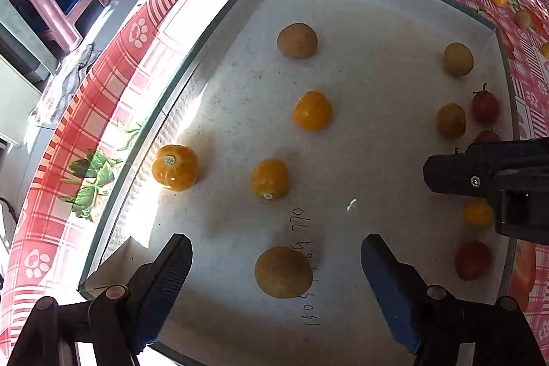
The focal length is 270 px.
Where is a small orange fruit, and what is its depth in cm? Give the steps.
Pixel: (174, 167)
Endpoints: (170, 190), (179, 144)
Size in pixels = √((179 − 170)² + (190 − 144)²) = 47 px
Actual size ≈ 2.3 cm
Depth = focal length × actual size ÷ size in pixels = 270 × 2.3 ÷ 47 = 13.2 cm
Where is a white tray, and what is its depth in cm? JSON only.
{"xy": [384, 33], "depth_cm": 18.4}
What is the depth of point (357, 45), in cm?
17.8
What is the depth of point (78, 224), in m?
0.122
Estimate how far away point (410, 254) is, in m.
0.131
